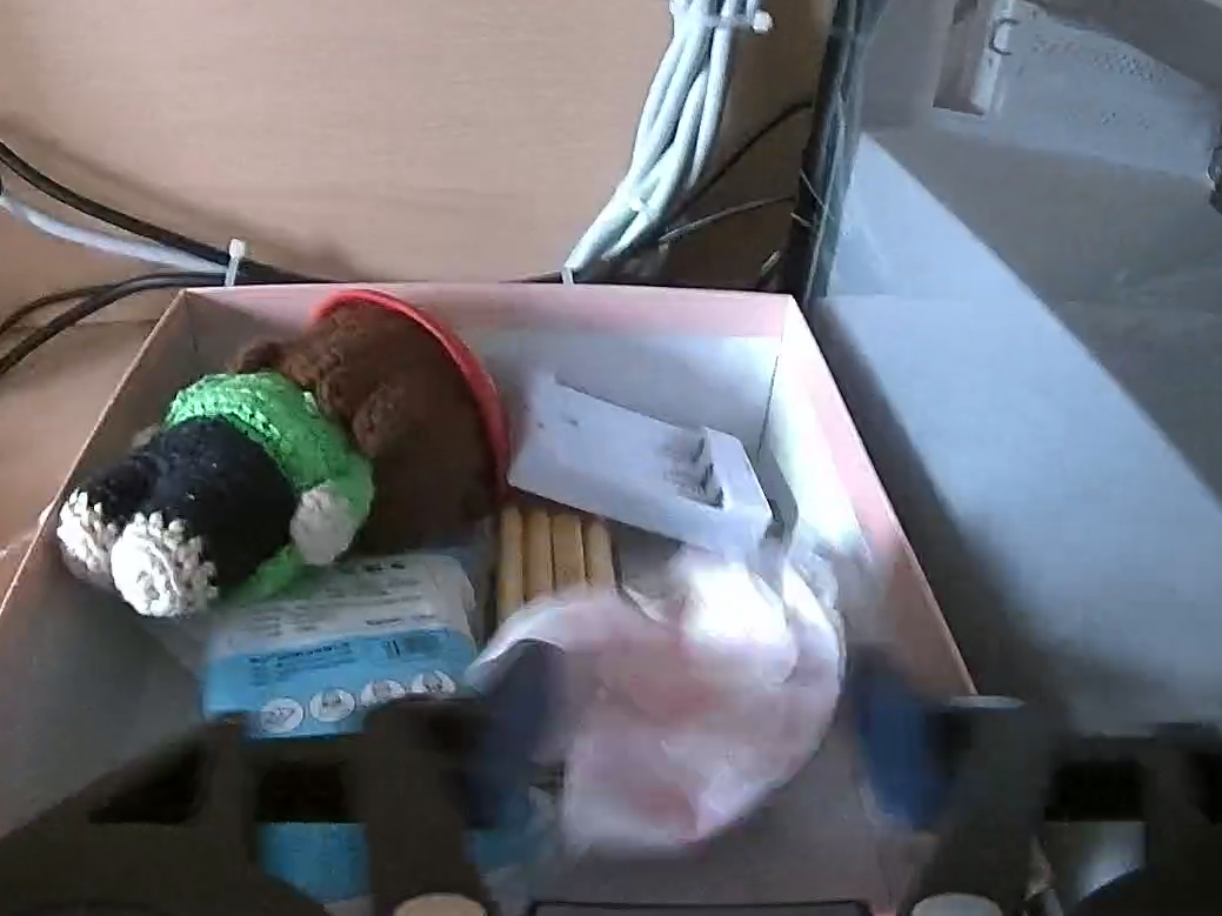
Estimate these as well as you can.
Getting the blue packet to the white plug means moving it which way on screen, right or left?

right

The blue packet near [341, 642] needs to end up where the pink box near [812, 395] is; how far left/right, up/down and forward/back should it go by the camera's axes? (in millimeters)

106 millimetres right / 56 millimetres up / 83 millimetres forward

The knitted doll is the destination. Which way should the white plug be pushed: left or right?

left

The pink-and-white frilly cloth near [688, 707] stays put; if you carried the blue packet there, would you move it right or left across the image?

right

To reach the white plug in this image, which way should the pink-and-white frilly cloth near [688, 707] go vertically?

up

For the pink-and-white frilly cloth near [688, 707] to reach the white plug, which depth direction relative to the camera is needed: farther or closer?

farther

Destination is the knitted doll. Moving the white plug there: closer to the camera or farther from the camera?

closer

